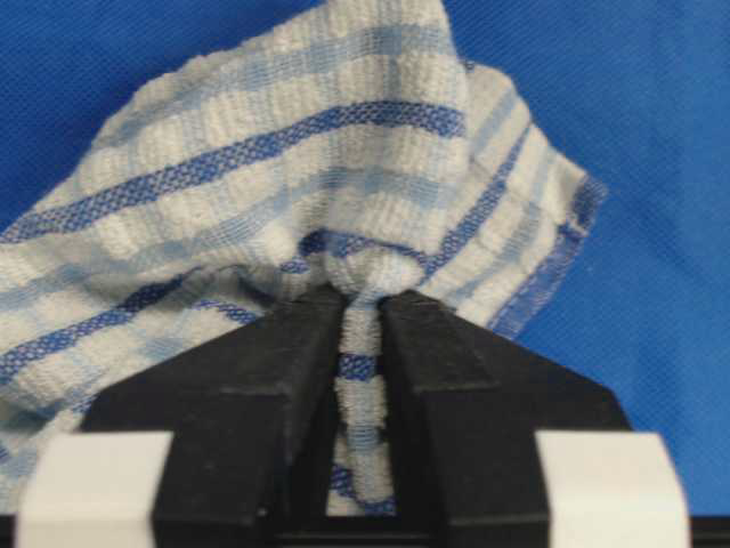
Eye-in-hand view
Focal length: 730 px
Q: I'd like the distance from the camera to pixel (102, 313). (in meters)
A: 0.142
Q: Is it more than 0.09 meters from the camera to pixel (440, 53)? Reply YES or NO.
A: YES
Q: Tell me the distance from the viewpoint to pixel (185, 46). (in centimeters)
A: 18.5
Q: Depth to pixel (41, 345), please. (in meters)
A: 0.137
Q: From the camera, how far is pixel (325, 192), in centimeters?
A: 14.3
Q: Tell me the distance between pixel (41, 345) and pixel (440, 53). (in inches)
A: 3.6
